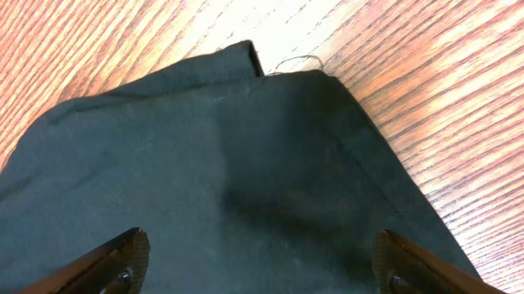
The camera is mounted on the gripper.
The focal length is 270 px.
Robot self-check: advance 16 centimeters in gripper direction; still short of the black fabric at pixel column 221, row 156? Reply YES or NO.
NO
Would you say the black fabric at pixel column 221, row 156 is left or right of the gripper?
Left
